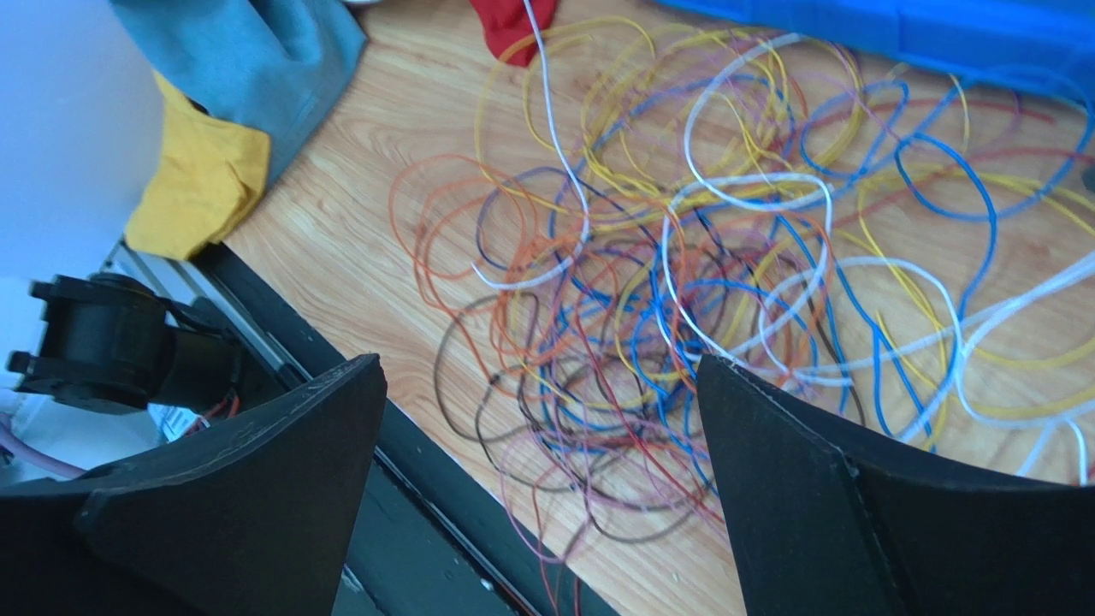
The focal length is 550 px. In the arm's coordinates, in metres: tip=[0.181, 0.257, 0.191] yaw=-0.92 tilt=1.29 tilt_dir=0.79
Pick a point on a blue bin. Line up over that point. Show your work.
Blue bin: at (1009, 44)
Spot straight below the gripper: (682, 444)
Offset right in the picture ~ 0.170 m
Offset up in the picture ~ 0.156 m
Picture right, in the arm's axes = (cos(yaw), sin(yaw)) = (cos(-0.92), sin(-0.92)) = (0.606, -0.796)
Picture up, in the arm's axes = (-sin(yaw), cos(yaw)) = (0.796, 0.606)
Move = offset right * picture right + offset up * picture up = 0.170 * (0.606, -0.796) + 0.156 * (0.796, 0.606) = (0.227, -0.041) m
New position = tip + move = (0.181, 0.257) + (0.227, -0.041) = (0.408, 0.216) m
Distance to move = sqrt(0.227**2 + (-0.041)**2) = 0.231 m
Already lined up (within 0.02 m)? 0.231 >= 0.02, so no
